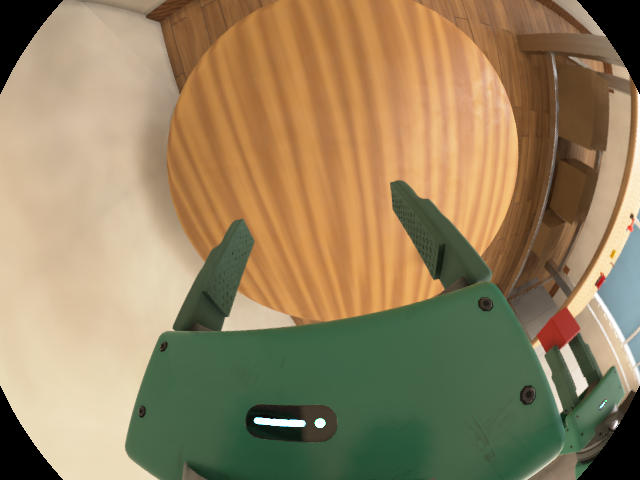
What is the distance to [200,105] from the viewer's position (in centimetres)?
29.0

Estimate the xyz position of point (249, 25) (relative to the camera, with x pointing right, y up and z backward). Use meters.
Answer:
(-0.118, 0.360, -0.210)

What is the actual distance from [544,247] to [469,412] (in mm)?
2074

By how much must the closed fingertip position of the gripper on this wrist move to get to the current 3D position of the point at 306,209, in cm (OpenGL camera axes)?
(-2.5, 4.3, -28.1)

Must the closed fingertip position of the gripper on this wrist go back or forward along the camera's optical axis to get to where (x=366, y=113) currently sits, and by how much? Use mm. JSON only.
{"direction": "forward", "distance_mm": 170}

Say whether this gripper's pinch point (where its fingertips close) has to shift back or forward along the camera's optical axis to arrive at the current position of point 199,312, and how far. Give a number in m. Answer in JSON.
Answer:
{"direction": "back", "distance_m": 0.061}

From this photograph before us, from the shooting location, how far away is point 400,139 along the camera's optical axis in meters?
0.341

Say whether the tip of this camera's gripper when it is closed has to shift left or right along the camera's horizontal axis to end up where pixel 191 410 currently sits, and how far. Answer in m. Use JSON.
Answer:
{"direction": "left", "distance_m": 0.029}

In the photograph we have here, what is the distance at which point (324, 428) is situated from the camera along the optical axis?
2.8 centimetres

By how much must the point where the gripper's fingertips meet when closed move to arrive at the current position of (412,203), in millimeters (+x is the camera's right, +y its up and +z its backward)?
(51, 1, 41)

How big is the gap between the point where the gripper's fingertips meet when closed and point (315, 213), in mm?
289

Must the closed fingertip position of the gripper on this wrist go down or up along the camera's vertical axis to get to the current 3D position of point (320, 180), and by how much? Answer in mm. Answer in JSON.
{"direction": "up", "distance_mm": 94}

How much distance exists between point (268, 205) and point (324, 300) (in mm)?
325

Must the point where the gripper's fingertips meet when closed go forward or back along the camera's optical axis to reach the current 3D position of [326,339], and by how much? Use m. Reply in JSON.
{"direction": "back", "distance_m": 0.101}

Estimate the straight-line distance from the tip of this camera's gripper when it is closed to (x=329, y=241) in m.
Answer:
0.330

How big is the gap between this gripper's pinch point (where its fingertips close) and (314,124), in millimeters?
257

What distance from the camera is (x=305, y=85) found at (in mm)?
286

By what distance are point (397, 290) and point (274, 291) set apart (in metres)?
0.355

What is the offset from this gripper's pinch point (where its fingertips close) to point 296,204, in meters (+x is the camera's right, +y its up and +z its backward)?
(-0.045, 0.053, -0.274)

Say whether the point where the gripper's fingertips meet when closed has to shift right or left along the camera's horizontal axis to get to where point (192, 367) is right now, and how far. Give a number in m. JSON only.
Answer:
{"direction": "left", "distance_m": 0.033}
